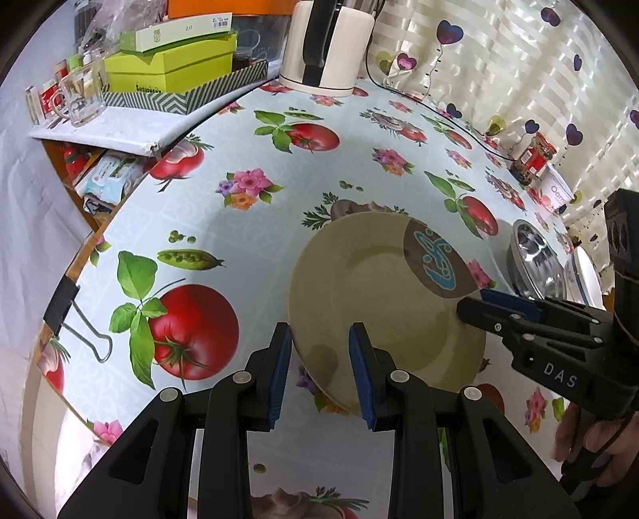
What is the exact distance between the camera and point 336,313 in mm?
138

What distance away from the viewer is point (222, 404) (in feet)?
0.20

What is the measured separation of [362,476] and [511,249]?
0.902ft

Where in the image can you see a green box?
(172,67)

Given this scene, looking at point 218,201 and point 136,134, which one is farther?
point 136,134

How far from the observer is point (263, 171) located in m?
0.23

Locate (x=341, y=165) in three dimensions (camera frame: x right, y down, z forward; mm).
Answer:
(26, -112, 251)

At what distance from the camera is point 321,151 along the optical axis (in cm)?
25.8

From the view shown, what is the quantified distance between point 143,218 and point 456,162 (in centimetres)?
43.4

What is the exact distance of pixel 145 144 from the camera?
224 millimetres

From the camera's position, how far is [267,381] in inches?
3.00

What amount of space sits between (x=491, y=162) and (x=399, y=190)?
34.6 cm

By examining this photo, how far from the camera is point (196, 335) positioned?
0.14 metres

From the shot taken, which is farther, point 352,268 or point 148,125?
point 148,125

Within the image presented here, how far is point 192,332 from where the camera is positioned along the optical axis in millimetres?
145

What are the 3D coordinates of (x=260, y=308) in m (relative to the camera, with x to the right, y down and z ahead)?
(-0.039, 0.027, 0.163)

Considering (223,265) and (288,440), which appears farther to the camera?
(223,265)

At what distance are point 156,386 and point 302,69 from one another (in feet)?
1.49

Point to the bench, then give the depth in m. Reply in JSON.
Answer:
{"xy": [255, 223], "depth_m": 0.195}
